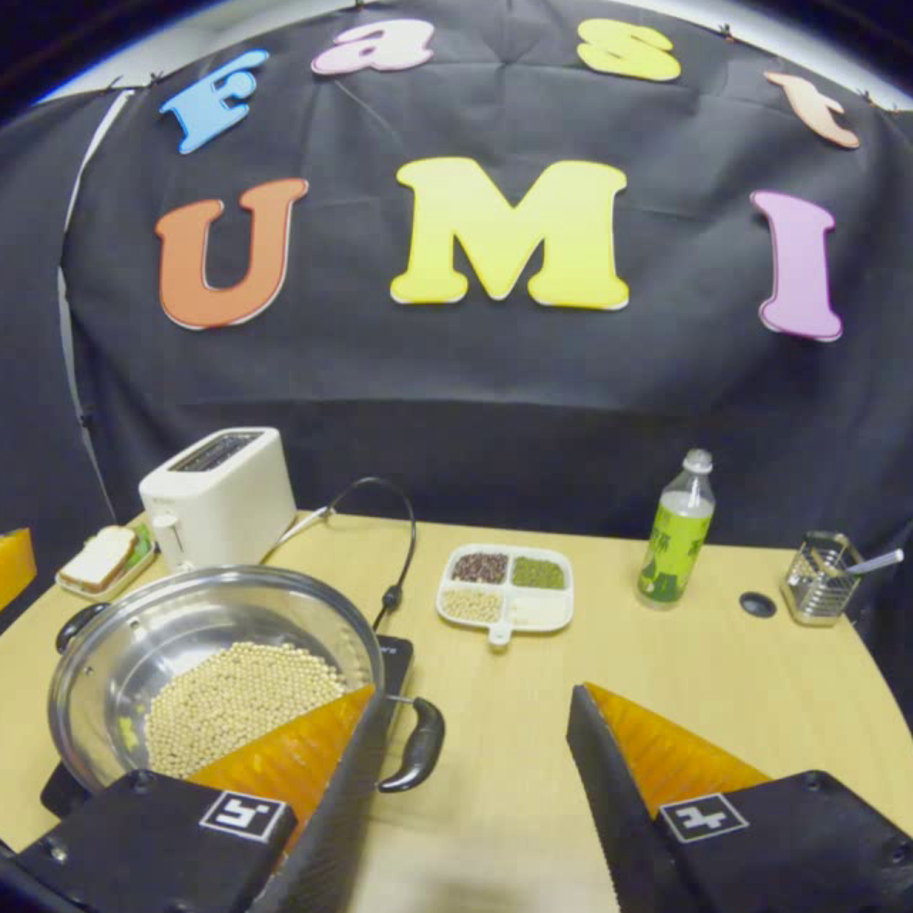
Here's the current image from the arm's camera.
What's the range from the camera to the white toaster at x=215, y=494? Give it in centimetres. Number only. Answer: 45.5
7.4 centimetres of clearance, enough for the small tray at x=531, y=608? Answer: No
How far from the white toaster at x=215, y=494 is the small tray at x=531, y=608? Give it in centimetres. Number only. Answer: 38.9
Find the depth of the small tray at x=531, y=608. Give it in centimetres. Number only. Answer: 50.8
